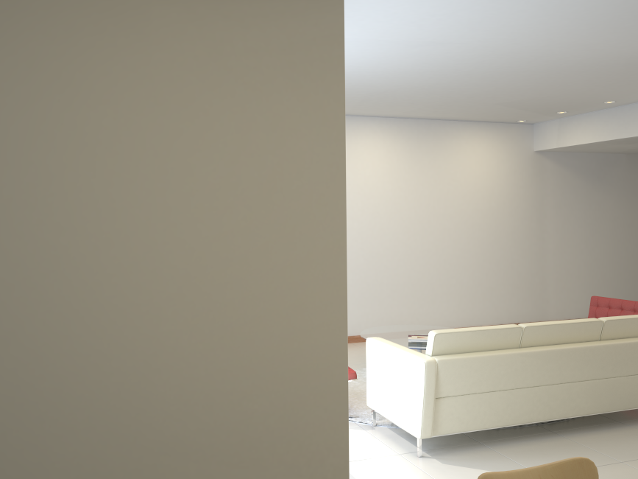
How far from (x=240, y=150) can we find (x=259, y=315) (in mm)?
674

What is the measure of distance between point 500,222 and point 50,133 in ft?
28.2

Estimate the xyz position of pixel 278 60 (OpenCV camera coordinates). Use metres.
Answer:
(-0.17, -0.74, 2.66)

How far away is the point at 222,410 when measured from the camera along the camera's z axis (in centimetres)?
262

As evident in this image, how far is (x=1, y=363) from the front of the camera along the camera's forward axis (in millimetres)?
2322

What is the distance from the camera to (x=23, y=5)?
7.55ft

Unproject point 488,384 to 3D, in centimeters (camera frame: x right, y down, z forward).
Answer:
(126, 107, 496)

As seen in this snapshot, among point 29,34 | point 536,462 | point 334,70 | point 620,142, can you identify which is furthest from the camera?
point 620,142

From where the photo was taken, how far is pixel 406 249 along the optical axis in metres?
9.51

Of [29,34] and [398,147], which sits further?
[398,147]

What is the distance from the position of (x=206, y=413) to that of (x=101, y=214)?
0.88 meters

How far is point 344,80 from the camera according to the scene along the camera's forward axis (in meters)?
2.77

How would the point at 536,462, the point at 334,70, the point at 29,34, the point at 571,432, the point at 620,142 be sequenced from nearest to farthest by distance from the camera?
the point at 29,34
the point at 334,70
the point at 536,462
the point at 571,432
the point at 620,142

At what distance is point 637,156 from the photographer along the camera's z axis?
435 inches

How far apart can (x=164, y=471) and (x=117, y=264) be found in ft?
2.68

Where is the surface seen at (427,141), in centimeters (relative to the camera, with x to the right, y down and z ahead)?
(159, -145, 958)

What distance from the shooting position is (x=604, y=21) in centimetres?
481

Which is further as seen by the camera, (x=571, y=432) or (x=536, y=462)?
(x=571, y=432)

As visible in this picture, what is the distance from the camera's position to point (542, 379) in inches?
203

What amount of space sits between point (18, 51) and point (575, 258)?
32.3 feet

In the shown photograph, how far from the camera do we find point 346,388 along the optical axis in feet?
9.24

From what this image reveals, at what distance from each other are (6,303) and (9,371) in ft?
0.80

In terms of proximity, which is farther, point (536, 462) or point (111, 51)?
point (536, 462)
